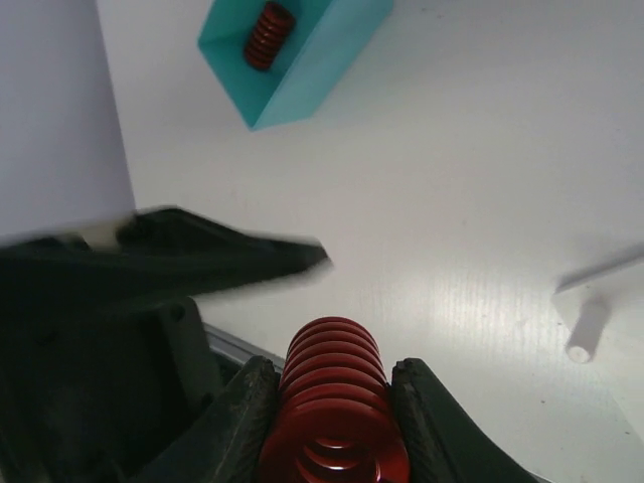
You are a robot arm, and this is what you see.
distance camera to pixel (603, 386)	0.267m
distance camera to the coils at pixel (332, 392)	0.072m
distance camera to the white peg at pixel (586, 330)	0.219m
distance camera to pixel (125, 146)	0.637m
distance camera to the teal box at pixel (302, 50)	0.283m
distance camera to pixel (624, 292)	0.241m
